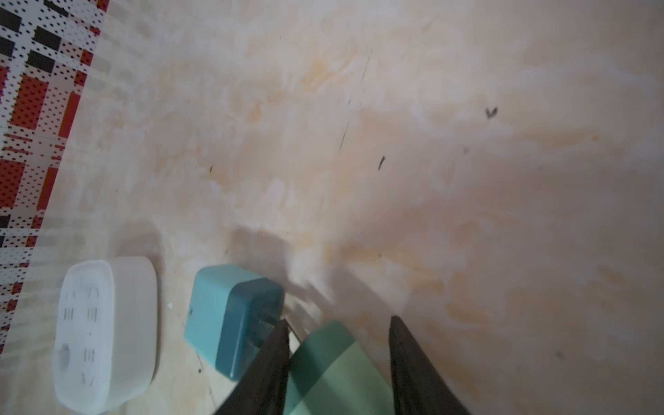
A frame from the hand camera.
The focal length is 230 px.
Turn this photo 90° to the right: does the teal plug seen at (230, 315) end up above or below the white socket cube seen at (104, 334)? below
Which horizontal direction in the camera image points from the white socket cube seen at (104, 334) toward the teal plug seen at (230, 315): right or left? right
